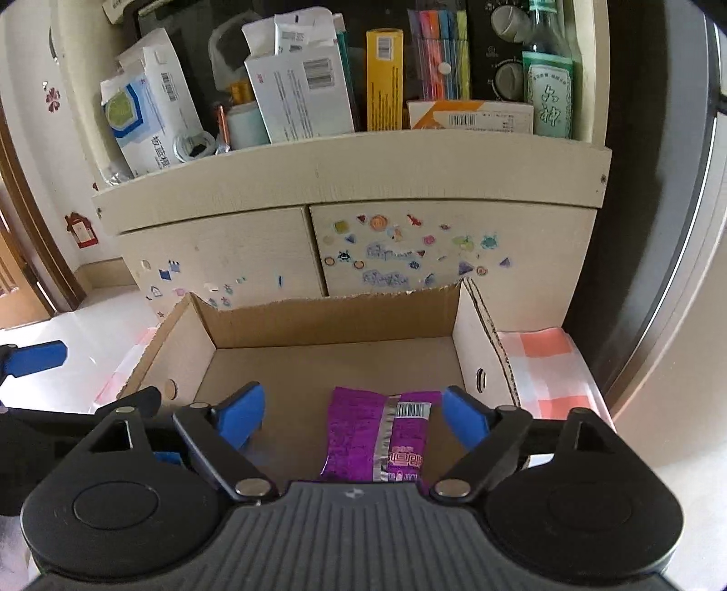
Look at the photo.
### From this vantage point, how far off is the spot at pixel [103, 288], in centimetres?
108.9 centimetres

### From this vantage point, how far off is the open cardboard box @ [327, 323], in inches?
13.3 inches

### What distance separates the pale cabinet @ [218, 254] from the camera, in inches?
13.0 inches

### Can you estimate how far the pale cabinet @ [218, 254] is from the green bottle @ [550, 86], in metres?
0.358 metres

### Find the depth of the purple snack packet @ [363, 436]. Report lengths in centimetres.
22.3 centimetres

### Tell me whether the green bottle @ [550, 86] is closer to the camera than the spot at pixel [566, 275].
yes

